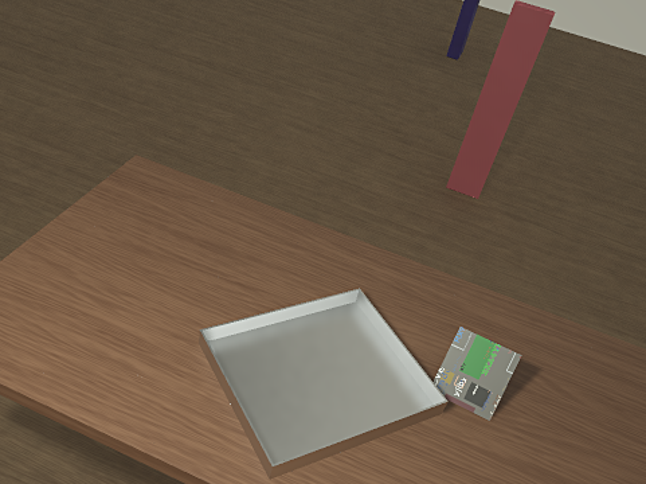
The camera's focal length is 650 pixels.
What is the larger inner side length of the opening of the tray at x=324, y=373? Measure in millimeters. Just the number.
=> 256
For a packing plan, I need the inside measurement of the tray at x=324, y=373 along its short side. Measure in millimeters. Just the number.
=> 224
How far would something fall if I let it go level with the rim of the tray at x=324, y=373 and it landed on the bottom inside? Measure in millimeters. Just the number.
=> 26
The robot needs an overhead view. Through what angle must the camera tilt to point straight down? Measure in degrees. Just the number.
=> 52
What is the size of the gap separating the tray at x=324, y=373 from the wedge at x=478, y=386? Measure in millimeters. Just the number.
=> 7
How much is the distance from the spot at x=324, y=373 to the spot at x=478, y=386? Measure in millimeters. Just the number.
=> 213
